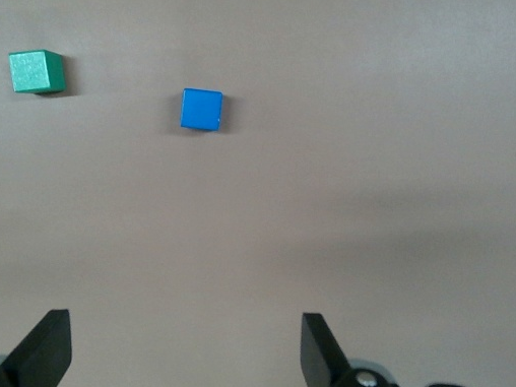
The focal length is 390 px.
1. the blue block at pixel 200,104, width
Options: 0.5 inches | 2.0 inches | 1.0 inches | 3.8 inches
2.0 inches
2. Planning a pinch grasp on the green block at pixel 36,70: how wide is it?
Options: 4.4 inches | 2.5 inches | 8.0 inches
2.5 inches
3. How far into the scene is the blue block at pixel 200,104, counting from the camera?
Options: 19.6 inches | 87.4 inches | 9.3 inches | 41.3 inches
19.6 inches
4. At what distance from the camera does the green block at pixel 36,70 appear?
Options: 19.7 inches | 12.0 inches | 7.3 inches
19.7 inches
